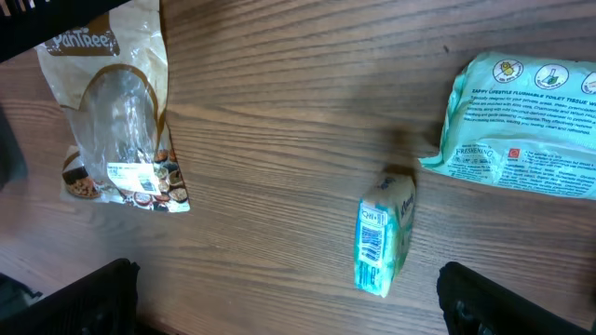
After img = np.fliplr(img), which side of the small teal pack at <386, 207> is the wipes packet at <518, 140> on, right or left?
a: right b: left

b: left

To come at the small teal pack at <386, 207> from its side facing the gripper, should you approach it from its right or left, in the camera's view?
a: left b: right

a: left

